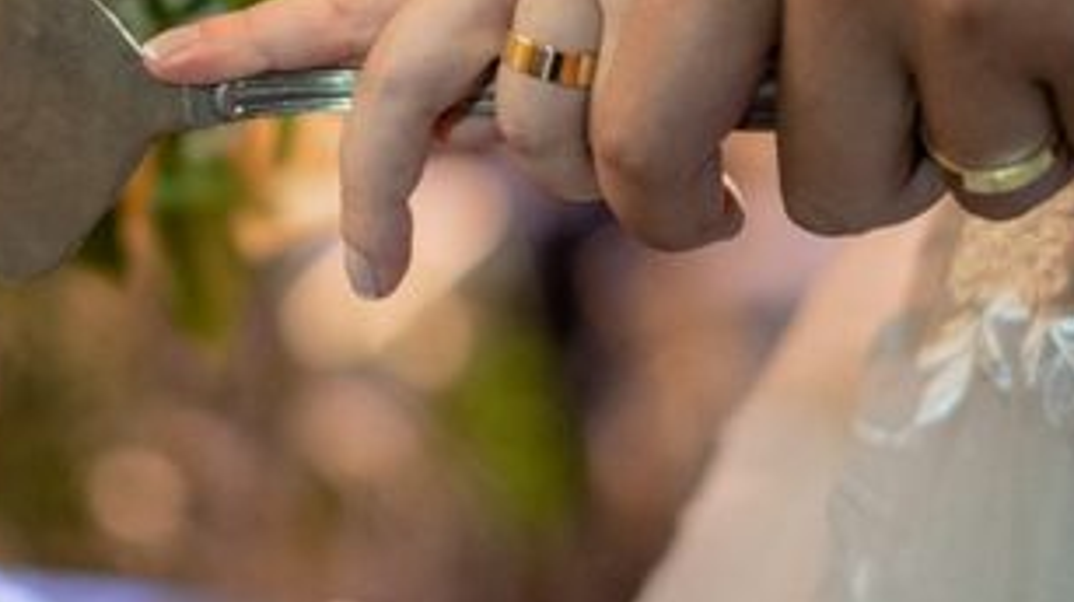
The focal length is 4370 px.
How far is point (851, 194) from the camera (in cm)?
71.3
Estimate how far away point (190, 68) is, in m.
0.780
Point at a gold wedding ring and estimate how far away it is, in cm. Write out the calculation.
Pixel: (998, 169)
Opposite edges: (942, 173), (1061, 162)
Size in pixels = sqrt((1061 - 942)^2 + (173 - 162)^2) = 120 px
True size ≈ 1.9 cm
Depth = focal length * true size / size in pixels = 4370 * 1.9 / 120 = 69.2 cm
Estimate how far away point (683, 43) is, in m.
0.703
